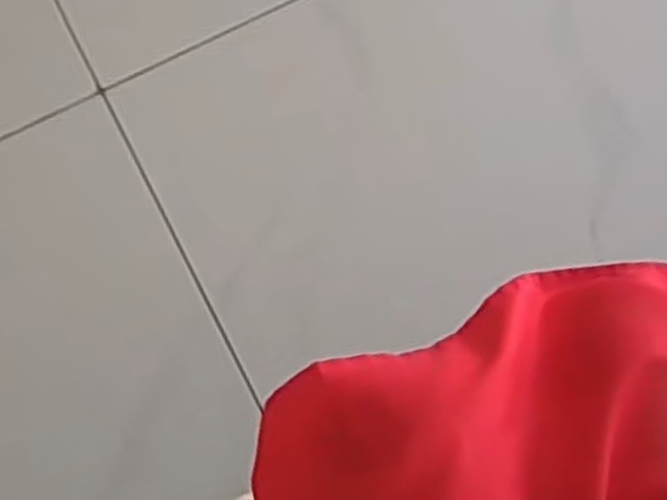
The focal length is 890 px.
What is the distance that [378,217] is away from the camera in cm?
92.0

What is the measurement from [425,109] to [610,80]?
0.196 metres

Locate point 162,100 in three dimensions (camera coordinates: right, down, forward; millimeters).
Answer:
(-177, -158, 1003)

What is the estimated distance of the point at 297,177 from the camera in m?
0.941

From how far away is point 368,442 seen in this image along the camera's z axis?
17.89 inches

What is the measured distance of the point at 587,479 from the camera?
1.409 ft

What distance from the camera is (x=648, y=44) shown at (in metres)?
0.923

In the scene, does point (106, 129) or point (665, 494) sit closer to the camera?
point (665, 494)

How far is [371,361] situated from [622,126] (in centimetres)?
52.9

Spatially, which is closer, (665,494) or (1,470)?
(665,494)

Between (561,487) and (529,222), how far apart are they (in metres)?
0.503

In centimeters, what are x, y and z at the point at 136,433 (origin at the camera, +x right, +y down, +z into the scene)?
(-18.6, 17.9, 89.2)

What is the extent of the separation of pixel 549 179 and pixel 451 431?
0.522 m

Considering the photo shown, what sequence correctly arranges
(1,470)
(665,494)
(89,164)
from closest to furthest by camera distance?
(665,494)
(1,470)
(89,164)

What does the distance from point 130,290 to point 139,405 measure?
0.393 feet

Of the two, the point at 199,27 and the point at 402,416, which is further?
the point at 199,27

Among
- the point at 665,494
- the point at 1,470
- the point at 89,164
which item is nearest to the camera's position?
the point at 665,494

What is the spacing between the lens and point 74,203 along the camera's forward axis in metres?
0.983

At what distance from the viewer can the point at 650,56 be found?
0.919m

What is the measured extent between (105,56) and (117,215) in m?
0.189

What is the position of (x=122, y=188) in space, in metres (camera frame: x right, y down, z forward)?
(-0.214, -0.062, 0.981)

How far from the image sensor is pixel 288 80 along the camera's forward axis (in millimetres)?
978

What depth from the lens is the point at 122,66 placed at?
1028 mm
